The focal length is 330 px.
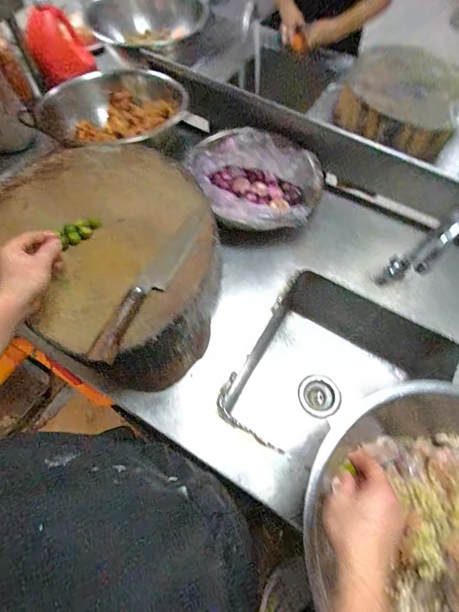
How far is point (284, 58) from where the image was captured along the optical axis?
1.17 metres

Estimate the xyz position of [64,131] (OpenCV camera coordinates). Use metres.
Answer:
(-0.464, -0.488, 0.913)

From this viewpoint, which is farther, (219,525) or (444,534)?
(444,534)

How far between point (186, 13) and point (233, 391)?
50.90 inches

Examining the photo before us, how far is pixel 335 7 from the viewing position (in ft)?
3.64

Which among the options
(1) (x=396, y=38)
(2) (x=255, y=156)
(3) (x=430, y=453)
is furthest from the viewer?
(1) (x=396, y=38)

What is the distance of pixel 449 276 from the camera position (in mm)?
854

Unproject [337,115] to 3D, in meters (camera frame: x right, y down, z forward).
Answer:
(0.334, -0.591, 1.010)

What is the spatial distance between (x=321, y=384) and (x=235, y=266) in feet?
1.44

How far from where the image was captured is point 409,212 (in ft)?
2.80

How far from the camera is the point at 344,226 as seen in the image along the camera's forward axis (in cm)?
91.6

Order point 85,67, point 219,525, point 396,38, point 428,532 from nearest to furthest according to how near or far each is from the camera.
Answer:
point 219,525 → point 428,532 → point 85,67 → point 396,38

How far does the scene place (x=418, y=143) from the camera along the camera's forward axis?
908 mm

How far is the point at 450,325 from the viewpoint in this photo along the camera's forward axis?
2.732 feet

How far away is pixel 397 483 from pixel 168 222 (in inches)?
24.04

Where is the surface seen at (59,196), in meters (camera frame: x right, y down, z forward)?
(-0.380, -0.245, 0.730)

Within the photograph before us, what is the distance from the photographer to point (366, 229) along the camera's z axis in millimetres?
905

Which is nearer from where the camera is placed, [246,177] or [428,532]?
[428,532]

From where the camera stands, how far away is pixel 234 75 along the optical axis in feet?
3.79

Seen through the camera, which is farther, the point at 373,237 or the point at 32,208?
the point at 373,237

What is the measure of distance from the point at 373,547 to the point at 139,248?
21.23 inches

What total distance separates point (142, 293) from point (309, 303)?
1.646ft

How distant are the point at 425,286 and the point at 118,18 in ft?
4.42
